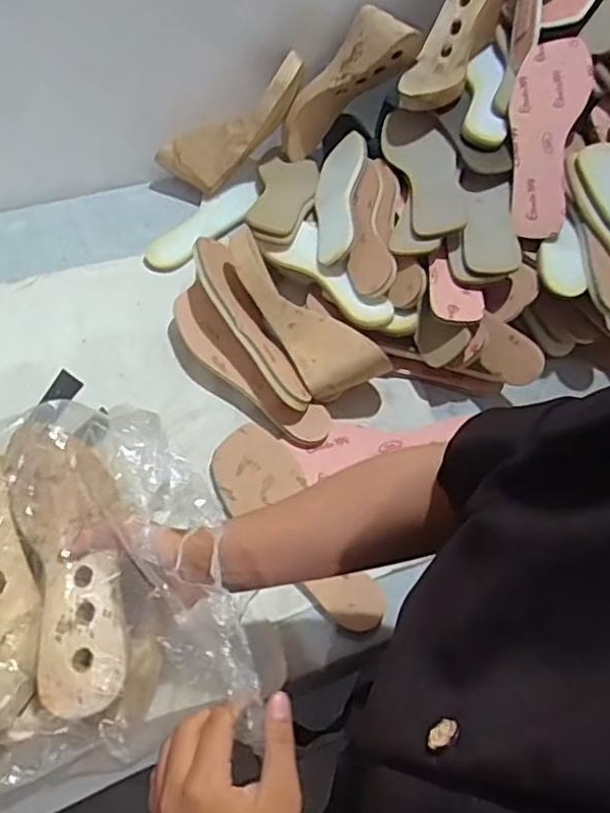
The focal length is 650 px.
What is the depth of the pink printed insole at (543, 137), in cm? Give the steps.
Edge pixels: (564, 37), (519, 237)
Real size ≈ 23.3 cm
Size in the image = sqrt((564 - 519)^2 + (237 - 37)^2) = 205 px
Depth = focal length * real size / size in the image = 650 * 23.3 / 205 = 73.9 cm
